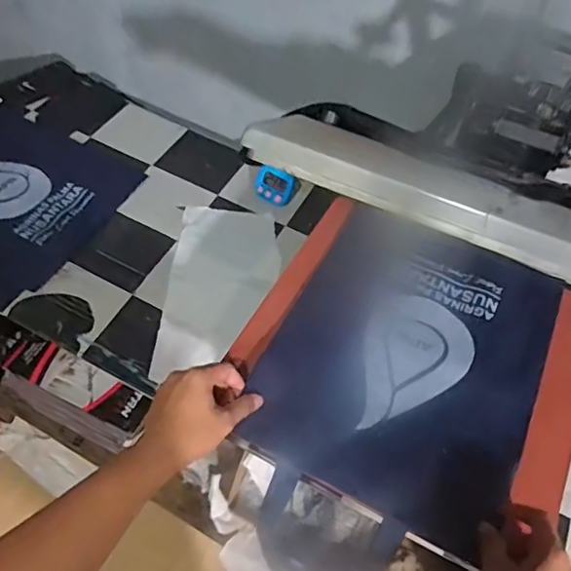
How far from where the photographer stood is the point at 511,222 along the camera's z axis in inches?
14.34

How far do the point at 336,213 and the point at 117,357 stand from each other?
37.8 centimetres

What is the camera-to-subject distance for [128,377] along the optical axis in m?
0.788

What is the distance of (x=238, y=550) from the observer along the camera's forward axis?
1.098 m

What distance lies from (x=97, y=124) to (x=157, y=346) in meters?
0.549

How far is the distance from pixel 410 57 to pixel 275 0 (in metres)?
0.388

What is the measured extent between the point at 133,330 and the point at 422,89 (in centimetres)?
60.9

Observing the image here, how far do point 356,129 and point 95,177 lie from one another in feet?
2.327

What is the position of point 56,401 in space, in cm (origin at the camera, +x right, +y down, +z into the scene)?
(-48.4, 24.5, 116.3)

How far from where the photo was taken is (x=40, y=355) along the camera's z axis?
118.3cm

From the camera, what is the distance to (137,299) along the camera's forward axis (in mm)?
863

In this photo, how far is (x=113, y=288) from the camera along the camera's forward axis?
864 millimetres

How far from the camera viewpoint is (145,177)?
101.1 centimetres

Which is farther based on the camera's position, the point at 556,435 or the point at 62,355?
the point at 62,355

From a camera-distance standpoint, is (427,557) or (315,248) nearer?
(315,248)

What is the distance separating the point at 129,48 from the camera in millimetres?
1226

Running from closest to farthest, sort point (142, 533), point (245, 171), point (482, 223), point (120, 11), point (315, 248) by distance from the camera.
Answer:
point (482, 223)
point (315, 248)
point (245, 171)
point (120, 11)
point (142, 533)

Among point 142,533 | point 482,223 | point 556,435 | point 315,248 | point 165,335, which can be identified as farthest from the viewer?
point 142,533

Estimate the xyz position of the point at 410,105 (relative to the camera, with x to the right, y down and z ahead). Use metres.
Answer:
(0.214, -0.308, 0.944)

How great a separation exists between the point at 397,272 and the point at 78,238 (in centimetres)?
52.7

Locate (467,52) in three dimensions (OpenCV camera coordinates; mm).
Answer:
(285, -366, 865)

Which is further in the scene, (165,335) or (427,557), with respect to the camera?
(427,557)

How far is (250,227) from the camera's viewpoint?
3.172 feet
